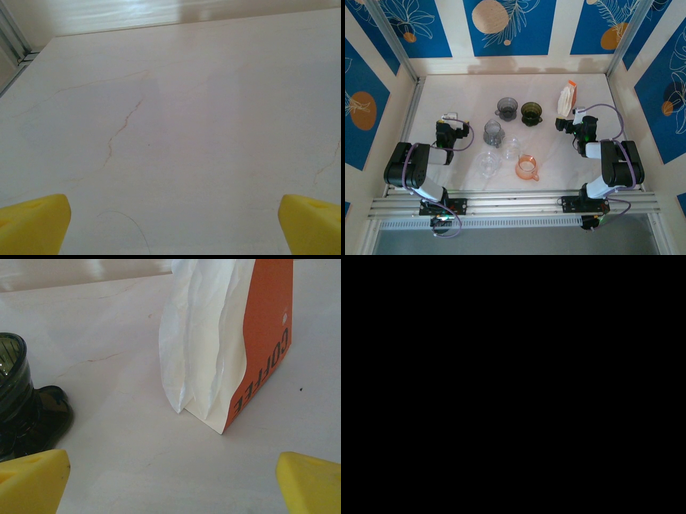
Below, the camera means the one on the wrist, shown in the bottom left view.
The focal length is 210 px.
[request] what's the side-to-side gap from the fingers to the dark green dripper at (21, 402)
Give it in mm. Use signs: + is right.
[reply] -121
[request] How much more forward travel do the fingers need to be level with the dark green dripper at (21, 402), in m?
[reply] 0.074
